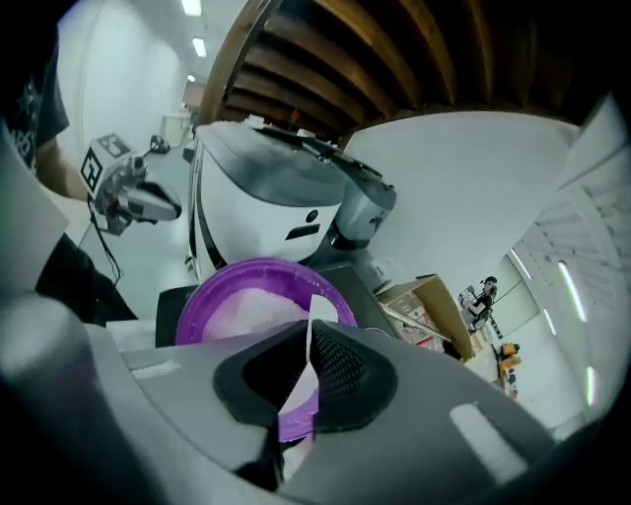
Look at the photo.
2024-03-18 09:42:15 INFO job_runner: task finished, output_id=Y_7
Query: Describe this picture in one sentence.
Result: A gripper holds a thin white and purple item in front of a purple bowl with white contents, with a white and grey machine, a cardboard box and people in the background.
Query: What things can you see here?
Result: Purple bowl, white and grey machine, cardboard box, gripper, people, ceiling lights
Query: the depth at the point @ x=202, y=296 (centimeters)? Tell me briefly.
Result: Depth: 11 cm.
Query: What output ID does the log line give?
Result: The output ID in the log line is Y_7.
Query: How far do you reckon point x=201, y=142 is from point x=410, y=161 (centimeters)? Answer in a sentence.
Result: The distance is about 134 cm.
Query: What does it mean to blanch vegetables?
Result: Boil briefly, then cool in ice water
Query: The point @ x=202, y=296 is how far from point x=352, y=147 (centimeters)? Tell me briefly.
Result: Estimated: 172 cm.
